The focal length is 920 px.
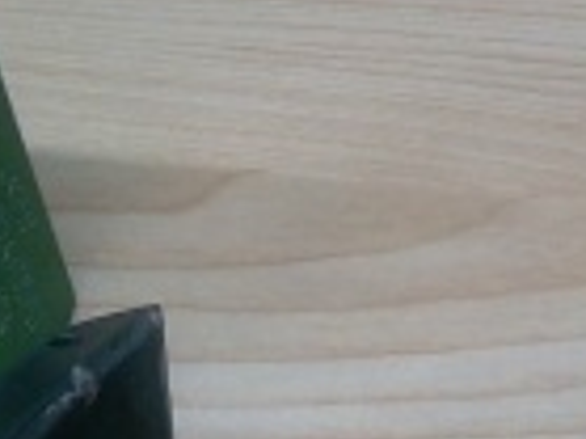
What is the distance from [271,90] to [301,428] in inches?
3.42

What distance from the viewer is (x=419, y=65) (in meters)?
0.207

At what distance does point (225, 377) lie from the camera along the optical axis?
146 mm

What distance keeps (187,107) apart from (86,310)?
0.185ft

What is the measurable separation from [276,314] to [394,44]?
0.279 feet

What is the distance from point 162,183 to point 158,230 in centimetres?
1.3

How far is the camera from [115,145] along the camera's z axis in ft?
0.622

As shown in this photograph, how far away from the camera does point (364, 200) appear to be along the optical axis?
0.574 ft

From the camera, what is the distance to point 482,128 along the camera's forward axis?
19.1 centimetres

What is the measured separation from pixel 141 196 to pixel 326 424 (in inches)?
2.44

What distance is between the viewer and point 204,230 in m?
0.171

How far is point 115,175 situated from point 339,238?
0.045m

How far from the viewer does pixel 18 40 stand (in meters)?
0.218

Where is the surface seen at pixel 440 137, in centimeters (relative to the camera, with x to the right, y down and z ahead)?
(3.1, -1.7, 18.9)

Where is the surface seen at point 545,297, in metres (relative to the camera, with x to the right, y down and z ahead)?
(0.044, 0.013, 0.155)

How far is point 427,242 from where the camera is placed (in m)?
0.166

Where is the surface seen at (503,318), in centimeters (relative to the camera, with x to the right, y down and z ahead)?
(3.6, 1.7, 15.2)

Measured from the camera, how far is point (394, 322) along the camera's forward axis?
0.152 meters
